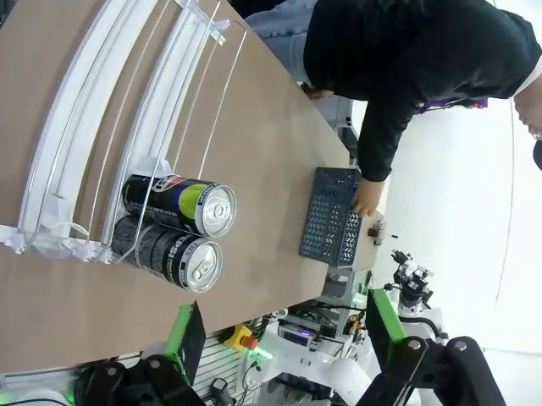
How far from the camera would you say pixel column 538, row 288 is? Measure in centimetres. 307.2
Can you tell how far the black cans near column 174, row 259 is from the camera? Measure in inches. 11.2
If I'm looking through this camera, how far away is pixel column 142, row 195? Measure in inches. 12.9
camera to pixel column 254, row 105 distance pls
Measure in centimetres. 58.1
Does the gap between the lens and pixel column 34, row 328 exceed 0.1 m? yep
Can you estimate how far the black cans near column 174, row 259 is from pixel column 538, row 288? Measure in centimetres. 474.8
